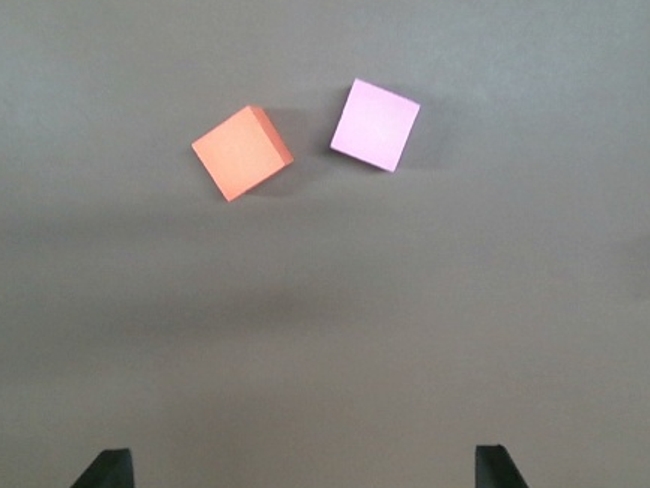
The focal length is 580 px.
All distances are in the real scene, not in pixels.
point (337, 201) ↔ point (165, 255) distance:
0.183m
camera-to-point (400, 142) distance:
0.492m
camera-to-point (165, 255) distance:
0.591m
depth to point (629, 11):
0.506m
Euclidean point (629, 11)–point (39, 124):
0.566m
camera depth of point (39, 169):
0.586m
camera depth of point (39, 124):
0.577m
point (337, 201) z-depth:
0.564m
